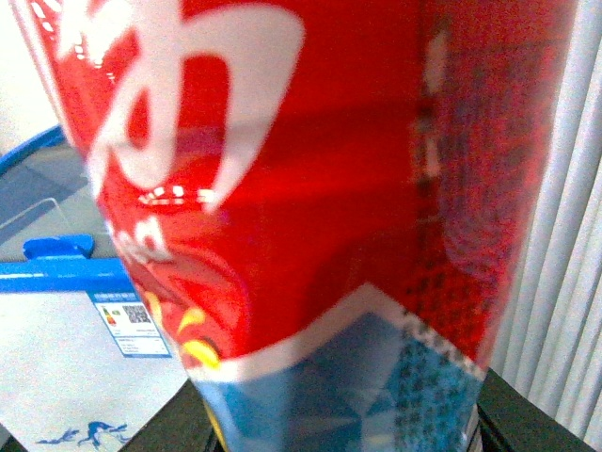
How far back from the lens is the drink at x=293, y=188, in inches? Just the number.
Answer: 2.1
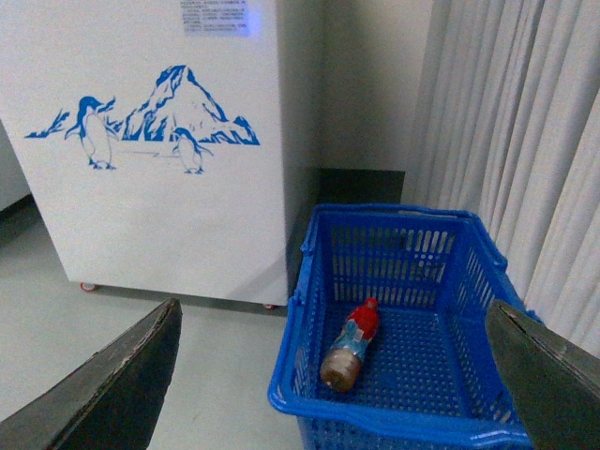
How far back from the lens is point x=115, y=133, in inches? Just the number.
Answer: 24.3
